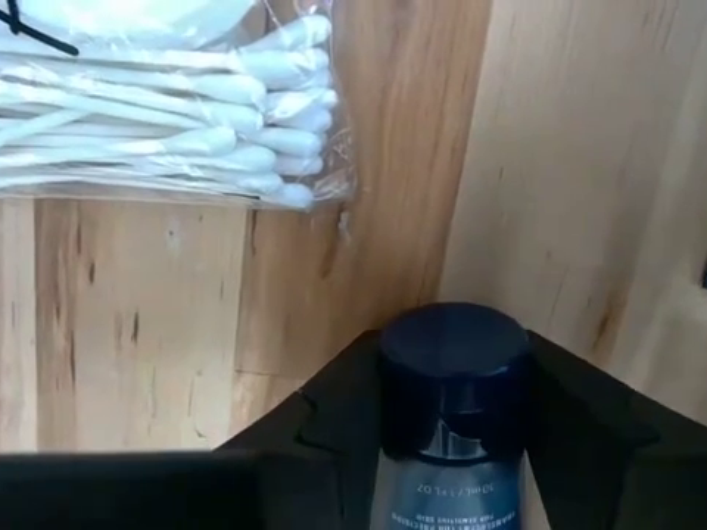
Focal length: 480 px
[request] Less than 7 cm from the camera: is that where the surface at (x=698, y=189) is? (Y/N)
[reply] N.
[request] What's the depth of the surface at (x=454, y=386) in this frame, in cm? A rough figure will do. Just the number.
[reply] 8
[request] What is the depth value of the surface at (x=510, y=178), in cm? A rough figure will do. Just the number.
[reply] 10
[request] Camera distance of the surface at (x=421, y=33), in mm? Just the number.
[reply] 92
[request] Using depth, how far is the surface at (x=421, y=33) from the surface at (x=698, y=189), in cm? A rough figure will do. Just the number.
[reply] 7
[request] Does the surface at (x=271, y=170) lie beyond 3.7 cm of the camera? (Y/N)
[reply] Y.
